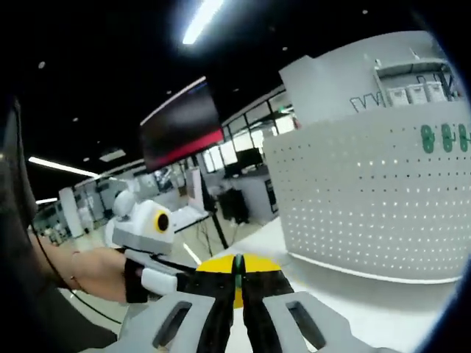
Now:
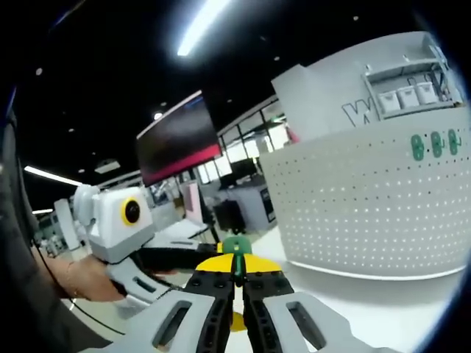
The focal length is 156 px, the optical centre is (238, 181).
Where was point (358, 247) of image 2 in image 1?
[362, 243]
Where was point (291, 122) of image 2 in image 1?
[297, 113]
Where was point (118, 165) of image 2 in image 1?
[123, 153]
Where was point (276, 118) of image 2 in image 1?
[283, 108]
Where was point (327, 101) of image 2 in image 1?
[335, 94]
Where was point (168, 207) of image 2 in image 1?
[173, 194]
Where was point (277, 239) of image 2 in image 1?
[278, 229]
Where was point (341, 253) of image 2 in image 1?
[343, 248]
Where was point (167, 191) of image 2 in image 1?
[172, 179]
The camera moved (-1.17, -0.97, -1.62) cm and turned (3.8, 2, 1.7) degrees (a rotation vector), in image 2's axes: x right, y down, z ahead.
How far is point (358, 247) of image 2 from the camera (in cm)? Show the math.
In image 1: (362, 243)
Lens distortion: too large to triangulate
Depth ≈ 26.0 cm
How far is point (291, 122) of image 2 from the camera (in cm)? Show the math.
In image 1: (297, 113)
Lens distortion: too large to triangulate
Depth ≈ 266.7 cm
